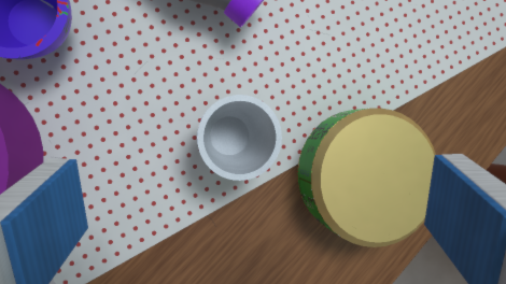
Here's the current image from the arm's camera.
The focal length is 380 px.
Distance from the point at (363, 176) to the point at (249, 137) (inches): 2.9
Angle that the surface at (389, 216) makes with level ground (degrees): 0
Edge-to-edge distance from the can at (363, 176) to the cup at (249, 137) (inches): 1.0
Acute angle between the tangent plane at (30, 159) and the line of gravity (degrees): 0
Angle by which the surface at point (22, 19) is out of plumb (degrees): 90
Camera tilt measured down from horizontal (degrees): 79
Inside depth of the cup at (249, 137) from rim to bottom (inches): 1.7
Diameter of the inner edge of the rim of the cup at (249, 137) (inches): 1.5
